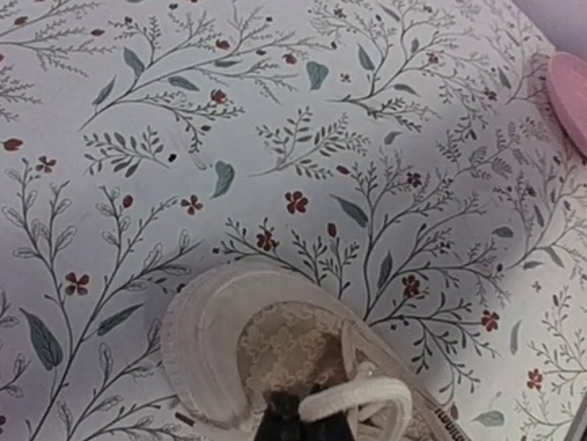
Point <334, 413> is at a depth of 0.084 meters.
Relative to the camera, point <524, 187> sits at a depth of 0.398 meters.
The camera depth at point <269, 35> is 0.359 meters.
